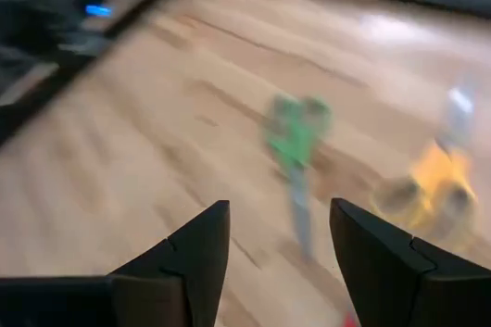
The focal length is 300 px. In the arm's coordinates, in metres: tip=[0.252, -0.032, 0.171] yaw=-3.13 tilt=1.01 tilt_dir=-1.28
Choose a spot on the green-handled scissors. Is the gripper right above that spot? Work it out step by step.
Green-handled scissors: pixel (299, 117)
Going straight down, the gripper lands at: (358, 298)
Error right in the picture ≈ -0.030 m
Error up in the picture ≈ 0.197 m
Picture right, in the arm's axes = (cos(yaw), sin(yaw)) = (cos(-3.13), sin(-3.13)) = (-1.000, -0.012)
Picture up, in the arm's axes = (-sin(yaw), cos(yaw)) = (0.012, -1.000)
Move = error right × picture right + error up × picture up = -0.030 × (-1.000, -0.012) + 0.197 × (0.012, -1.000) = (0.032, -0.197) m
Target = tip + move = (0.252, -0.032) + (0.032, -0.197) = (0.284, -0.229) m
Distance to move = √(0.032² + (-0.197)²) = 0.200 m
Lined up (within 0.02 m)? 0.200 ≥ 0.02, so no
